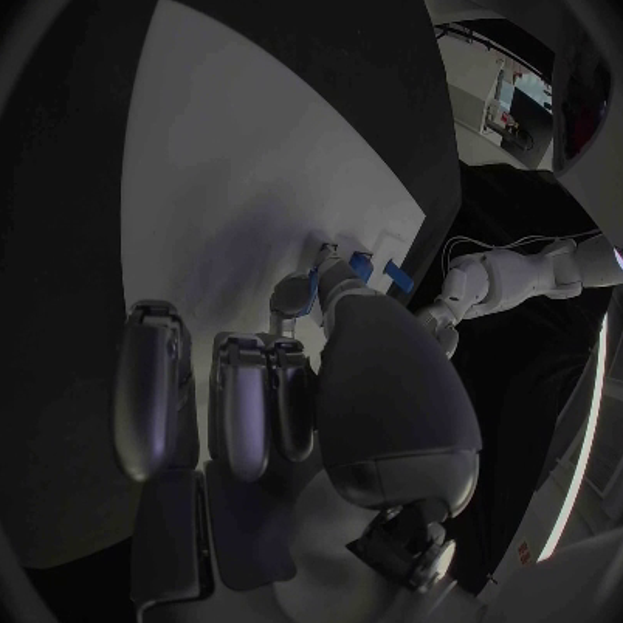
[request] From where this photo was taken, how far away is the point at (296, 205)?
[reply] 0.127 m
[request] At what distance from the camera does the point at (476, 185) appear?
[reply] 0.976 m
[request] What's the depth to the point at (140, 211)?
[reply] 0.065 m
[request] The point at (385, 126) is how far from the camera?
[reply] 0.142 m
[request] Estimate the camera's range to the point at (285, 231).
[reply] 0.132 m
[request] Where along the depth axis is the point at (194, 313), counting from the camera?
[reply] 0.113 m
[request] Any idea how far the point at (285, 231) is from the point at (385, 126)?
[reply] 0.114 m
